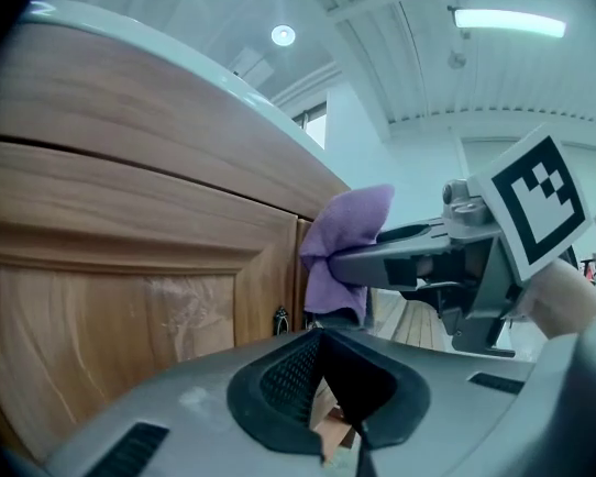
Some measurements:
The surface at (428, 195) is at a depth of 1.866 m.
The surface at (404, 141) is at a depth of 2.133 m.
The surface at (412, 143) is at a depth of 2.039 m.
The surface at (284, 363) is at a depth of 0.066 m.
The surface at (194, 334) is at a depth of 0.085 m.
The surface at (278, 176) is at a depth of 0.133 m.
